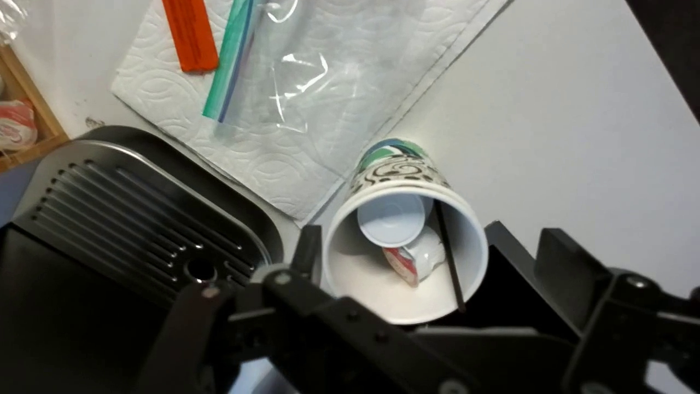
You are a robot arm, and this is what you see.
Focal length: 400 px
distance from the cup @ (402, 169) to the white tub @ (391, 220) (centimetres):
3.1
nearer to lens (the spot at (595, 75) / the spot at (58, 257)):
spot at (595, 75)
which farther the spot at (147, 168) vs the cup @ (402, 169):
spot at (147, 168)
